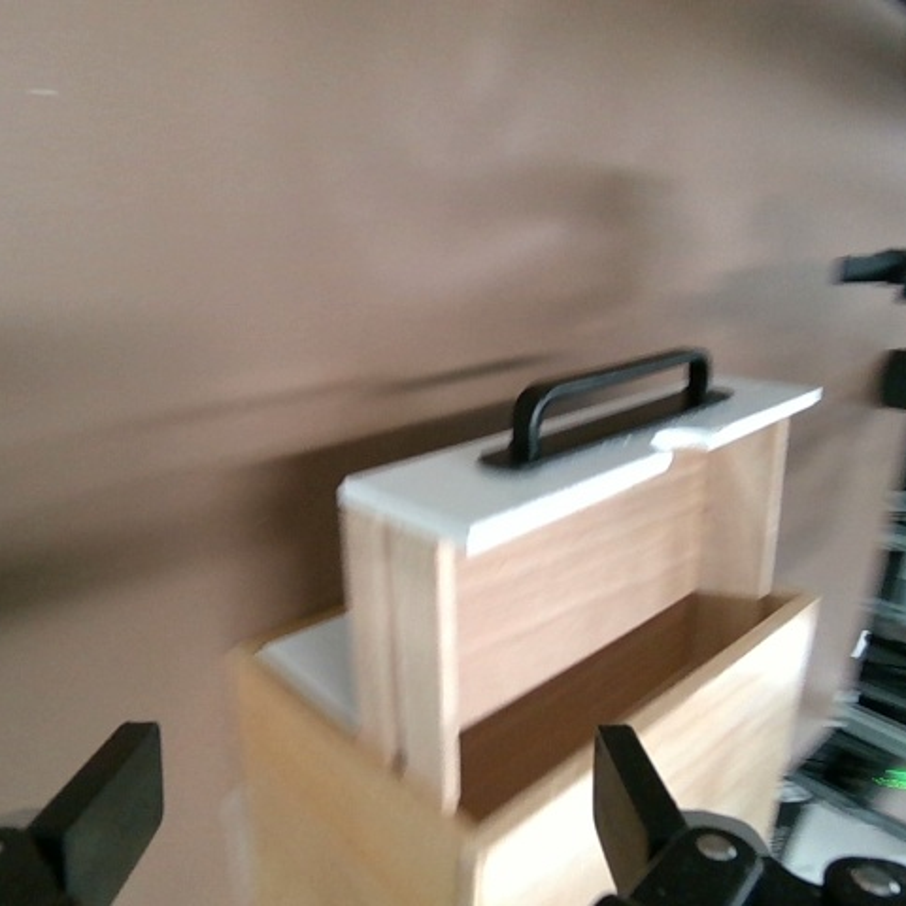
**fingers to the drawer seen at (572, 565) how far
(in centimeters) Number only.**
34.9

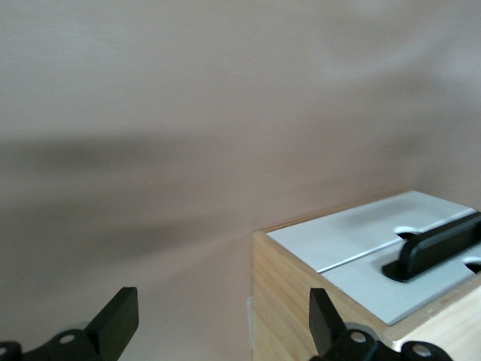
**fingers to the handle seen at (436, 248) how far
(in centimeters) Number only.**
24.5

